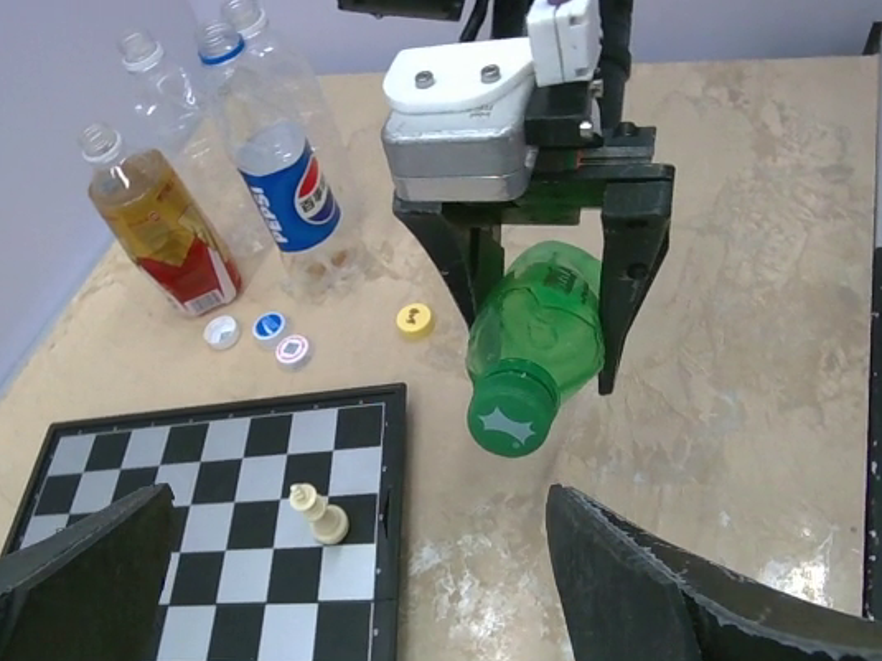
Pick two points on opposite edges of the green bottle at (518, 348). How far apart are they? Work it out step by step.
True span ≈ 5.4 cm
Edges: (469, 348), (602, 348)
Span in the image = 602 - 469 = 133 px
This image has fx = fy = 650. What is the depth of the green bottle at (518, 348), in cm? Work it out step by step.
Distance from the camera = focal length · true span / span in the image = 650 · 5.4 / 133 = 26.4 cm
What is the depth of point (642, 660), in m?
0.094
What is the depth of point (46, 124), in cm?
64.6
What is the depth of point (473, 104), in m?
0.176
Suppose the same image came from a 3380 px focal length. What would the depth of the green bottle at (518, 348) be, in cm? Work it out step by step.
Distance from the camera = focal length · true span / span in the image = 3380 · 5.4 / 133 = 137.2 cm
